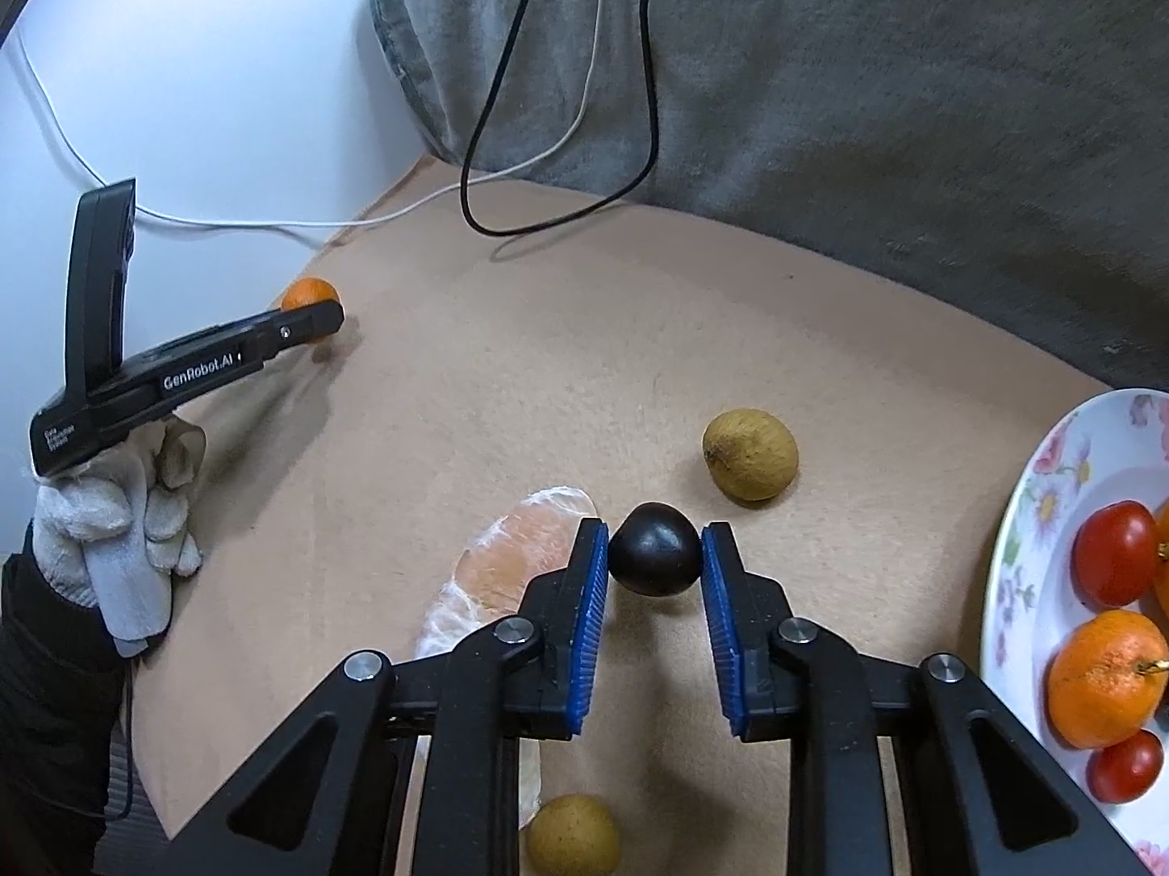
[INFO] the dark round fruit at (656, 543) est. width: 2.3 centimeters
[INFO] sensor-to-dark round fruit at (656, 543) distance: 11.5 centimeters
